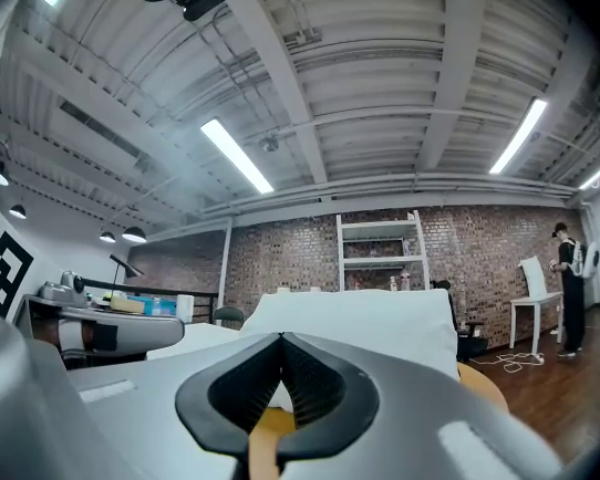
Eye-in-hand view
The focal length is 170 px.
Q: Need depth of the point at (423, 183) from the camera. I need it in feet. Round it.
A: 7 ft
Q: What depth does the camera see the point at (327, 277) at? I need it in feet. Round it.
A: 8 ft
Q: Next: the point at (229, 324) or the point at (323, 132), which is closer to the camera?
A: the point at (323, 132)
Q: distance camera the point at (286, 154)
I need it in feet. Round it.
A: 8 ft
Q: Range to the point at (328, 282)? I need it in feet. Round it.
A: 8 ft
